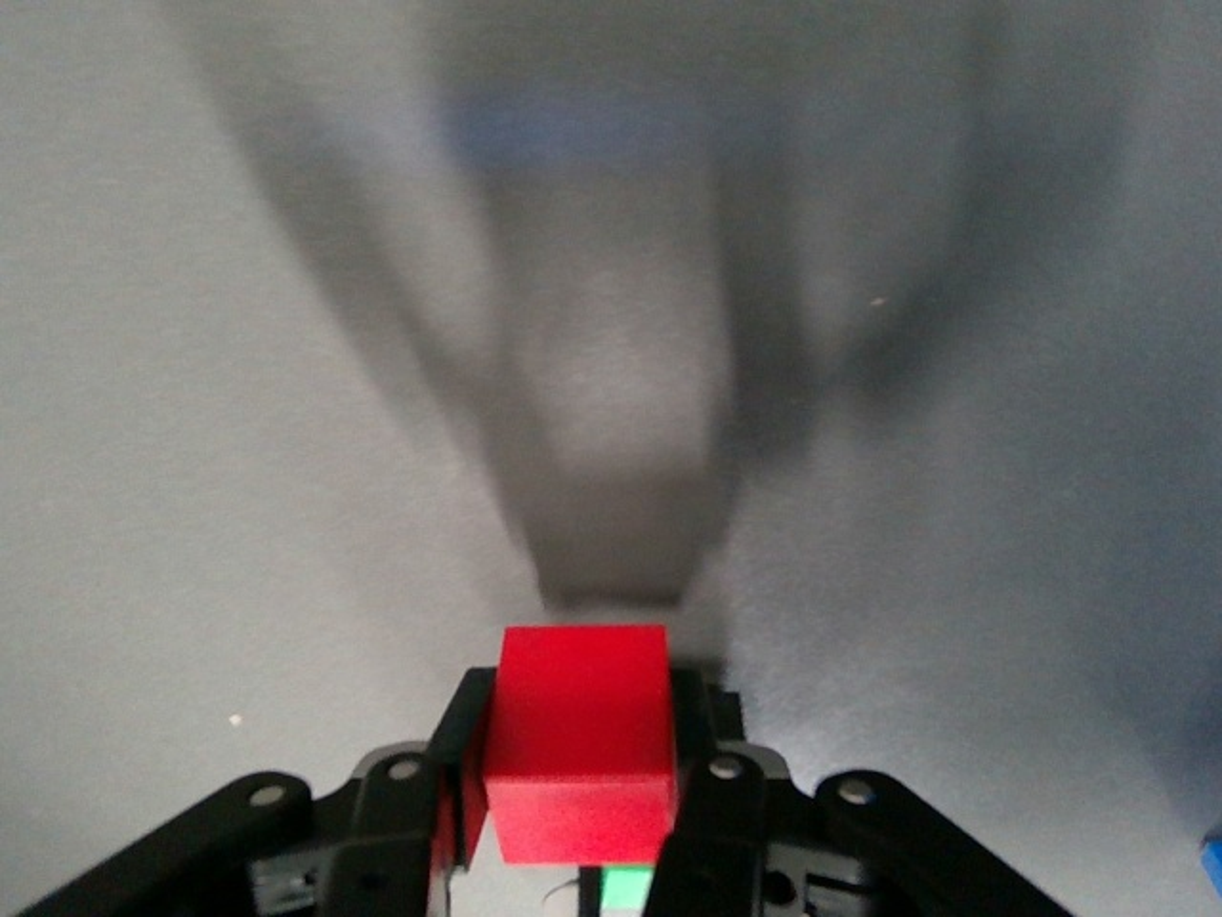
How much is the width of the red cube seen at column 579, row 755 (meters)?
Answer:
0.034 m.
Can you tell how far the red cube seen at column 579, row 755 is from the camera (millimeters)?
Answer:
131 mm.
